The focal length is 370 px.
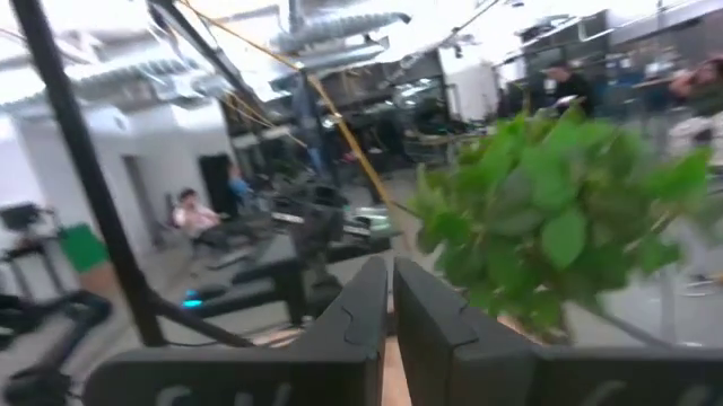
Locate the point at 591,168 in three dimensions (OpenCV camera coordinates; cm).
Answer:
(16.7, -2.7, 26.0)

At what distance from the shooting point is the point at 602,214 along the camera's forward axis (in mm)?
249

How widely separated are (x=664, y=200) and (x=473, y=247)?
0.426ft

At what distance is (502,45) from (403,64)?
4.465ft

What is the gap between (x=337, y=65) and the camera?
212.87 inches

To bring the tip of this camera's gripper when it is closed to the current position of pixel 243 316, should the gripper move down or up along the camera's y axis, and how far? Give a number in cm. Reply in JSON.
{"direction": "down", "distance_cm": 32.5}

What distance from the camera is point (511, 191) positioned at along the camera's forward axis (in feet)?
0.884

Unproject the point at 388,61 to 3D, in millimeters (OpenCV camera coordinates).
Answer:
(448, -2150, 5408)

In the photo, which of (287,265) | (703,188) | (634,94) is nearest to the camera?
(703,188)

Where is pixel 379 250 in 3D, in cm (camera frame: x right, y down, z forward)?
(6.6, 13.9, 113.8)

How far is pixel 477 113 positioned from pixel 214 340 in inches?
202.58

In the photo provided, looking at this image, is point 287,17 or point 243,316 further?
point 287,17

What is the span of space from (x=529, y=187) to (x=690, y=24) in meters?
4.725

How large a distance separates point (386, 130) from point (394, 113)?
27.7 cm

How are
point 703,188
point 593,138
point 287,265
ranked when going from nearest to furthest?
point 703,188 < point 593,138 < point 287,265

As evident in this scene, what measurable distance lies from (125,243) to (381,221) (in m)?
0.706

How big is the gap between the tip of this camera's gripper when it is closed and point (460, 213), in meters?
0.200

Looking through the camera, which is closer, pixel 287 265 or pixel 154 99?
pixel 287 265

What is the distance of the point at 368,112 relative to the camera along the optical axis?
5501 millimetres

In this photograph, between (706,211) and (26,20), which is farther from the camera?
(26,20)

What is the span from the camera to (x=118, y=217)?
0.708 m

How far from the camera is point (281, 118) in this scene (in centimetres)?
489.0

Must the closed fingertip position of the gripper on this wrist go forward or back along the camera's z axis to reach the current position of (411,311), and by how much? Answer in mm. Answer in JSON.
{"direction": "back", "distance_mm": 22}

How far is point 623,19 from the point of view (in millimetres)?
3917

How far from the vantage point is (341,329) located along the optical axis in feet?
0.205

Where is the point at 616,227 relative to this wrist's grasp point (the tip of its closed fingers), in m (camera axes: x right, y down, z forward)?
(0.166, -0.004, 0.138)

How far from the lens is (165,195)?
498.6cm
